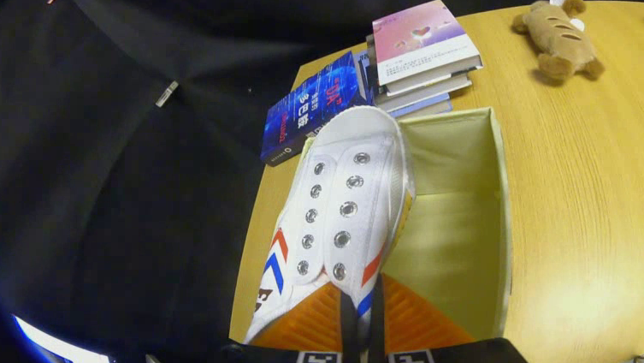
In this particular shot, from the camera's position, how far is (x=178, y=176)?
2.826 ft

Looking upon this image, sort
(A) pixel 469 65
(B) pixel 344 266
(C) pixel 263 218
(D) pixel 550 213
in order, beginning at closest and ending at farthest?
(B) pixel 344 266 < (D) pixel 550 213 < (A) pixel 469 65 < (C) pixel 263 218

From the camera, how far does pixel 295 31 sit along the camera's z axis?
686 millimetres

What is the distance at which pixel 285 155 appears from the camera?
57.4 cm

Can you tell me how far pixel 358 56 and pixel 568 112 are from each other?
416mm

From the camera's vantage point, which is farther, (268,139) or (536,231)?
(268,139)

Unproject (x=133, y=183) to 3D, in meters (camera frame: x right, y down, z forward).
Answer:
(-0.595, 0.019, 0.739)

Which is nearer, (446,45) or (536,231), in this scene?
(536,231)

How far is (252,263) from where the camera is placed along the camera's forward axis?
0.512 m

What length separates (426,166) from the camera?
29.9 cm

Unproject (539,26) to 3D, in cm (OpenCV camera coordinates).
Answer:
(35.7, -30.0, 29.6)

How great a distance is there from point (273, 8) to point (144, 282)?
0.983 meters

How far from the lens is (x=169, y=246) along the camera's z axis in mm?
790

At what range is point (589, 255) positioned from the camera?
7.73 inches

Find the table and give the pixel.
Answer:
(605,230)

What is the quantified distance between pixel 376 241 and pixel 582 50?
0.457 m

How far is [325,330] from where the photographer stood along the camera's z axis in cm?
9.5

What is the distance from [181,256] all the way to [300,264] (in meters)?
0.831
